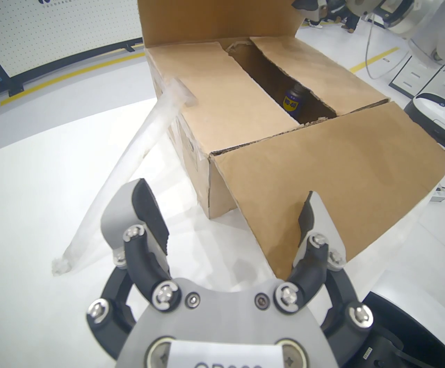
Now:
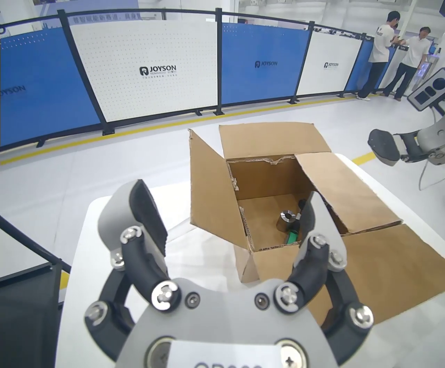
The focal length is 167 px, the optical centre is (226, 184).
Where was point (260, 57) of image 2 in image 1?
out of view
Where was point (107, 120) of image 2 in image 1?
[9, 75]
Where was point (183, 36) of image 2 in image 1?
out of view
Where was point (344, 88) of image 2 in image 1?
hidden
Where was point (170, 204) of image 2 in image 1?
[92, 143]
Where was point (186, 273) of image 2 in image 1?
hidden
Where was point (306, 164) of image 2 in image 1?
[267, 49]
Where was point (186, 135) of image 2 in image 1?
[120, 76]
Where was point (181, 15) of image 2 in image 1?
out of view
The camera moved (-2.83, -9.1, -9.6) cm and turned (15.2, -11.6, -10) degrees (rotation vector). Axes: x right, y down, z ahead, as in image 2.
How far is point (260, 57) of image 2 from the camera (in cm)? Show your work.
In image 1: out of view, so can't triangulate
Estimated depth ≈ 222.8 cm
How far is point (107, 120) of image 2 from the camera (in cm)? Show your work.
In image 1: (9, 75)
Lens distortion: too large to triangulate
Estimated depth ≈ 197.0 cm
